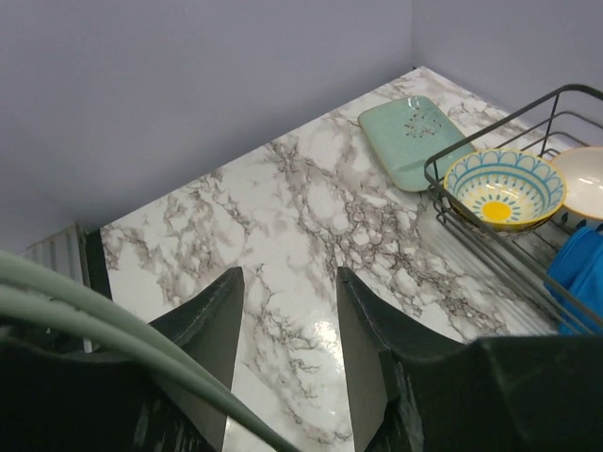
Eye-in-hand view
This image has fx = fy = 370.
Question: Please report the distance between the lens and the surface at [528, 235].
Answer: The surface at [528, 235] appears at a camera distance of 0.464 meters.

Question: At which pixel can you see the flat mint-green tray, and how far away, in m? Answer 'skip' if you can't see it.
Answer: [415, 137], 0.618 meters

